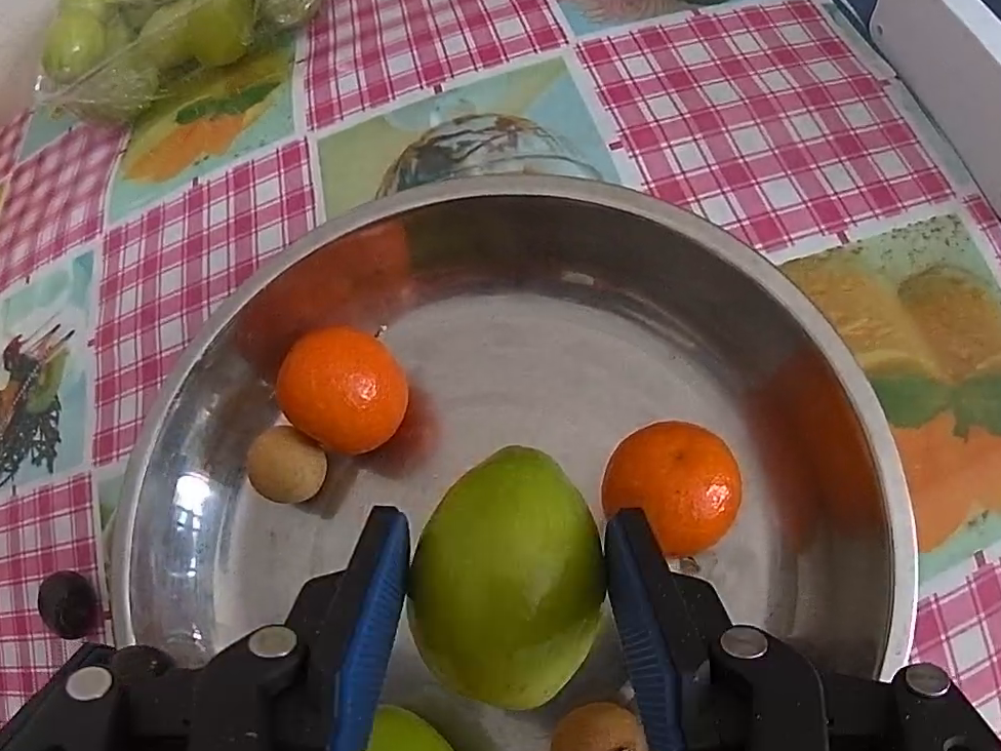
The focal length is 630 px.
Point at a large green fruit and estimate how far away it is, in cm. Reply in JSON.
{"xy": [508, 581], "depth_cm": 11.1}
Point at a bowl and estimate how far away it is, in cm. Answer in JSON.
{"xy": [548, 312], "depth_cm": 20.4}
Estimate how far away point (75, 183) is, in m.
0.30
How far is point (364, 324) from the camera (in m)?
0.21
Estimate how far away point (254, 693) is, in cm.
6.7
